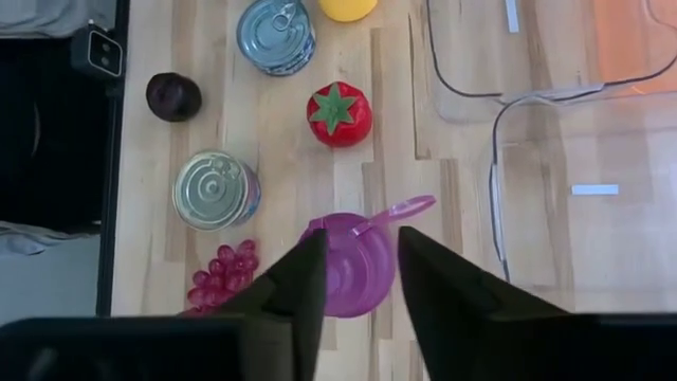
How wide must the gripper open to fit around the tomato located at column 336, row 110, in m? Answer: 0.059 meters or so.
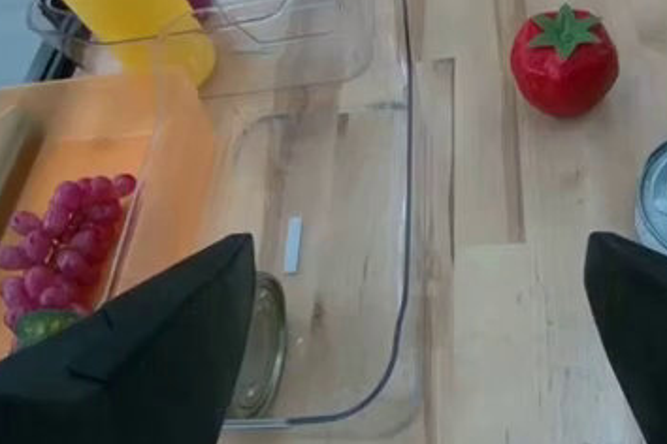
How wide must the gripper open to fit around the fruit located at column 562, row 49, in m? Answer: 0.060 meters or so.
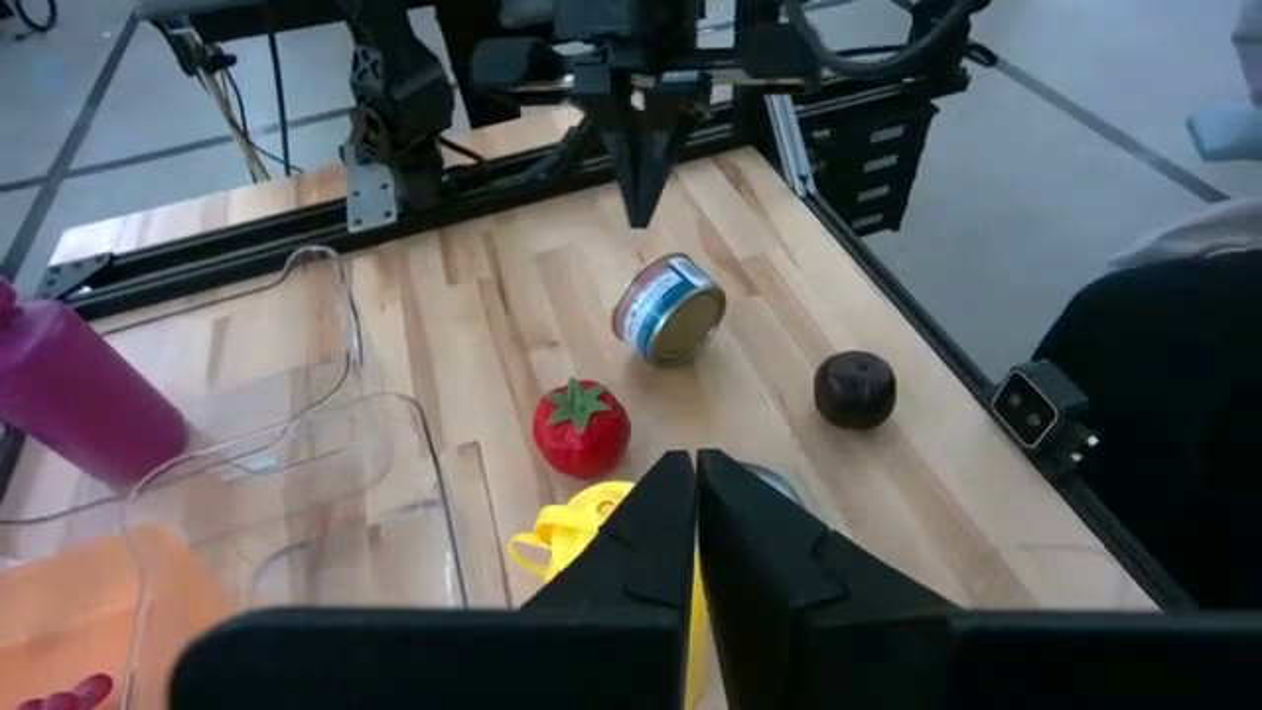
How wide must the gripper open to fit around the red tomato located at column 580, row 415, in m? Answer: 0.067 meters or so.
